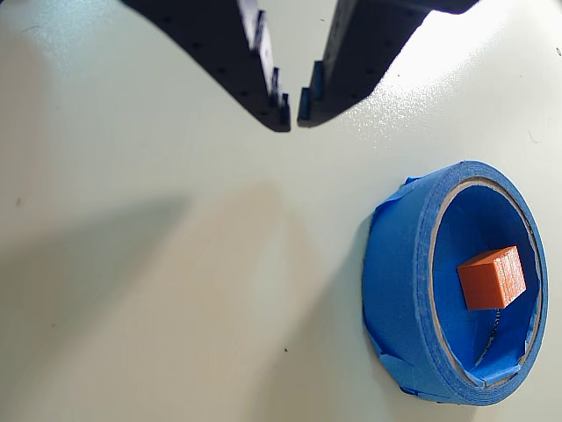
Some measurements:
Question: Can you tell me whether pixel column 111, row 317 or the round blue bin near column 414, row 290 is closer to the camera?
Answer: pixel column 111, row 317

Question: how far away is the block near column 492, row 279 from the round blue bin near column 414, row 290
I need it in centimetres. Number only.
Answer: 3.0

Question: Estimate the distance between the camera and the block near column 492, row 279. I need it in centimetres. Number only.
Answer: 17.9

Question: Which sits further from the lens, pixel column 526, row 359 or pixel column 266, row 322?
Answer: pixel column 526, row 359

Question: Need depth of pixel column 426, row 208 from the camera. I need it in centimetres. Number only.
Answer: 16.3

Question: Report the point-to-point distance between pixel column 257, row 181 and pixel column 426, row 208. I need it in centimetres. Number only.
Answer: 3.8

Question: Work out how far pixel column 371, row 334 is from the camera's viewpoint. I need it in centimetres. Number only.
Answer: 16.9

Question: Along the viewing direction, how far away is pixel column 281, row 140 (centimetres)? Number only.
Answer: 15.7

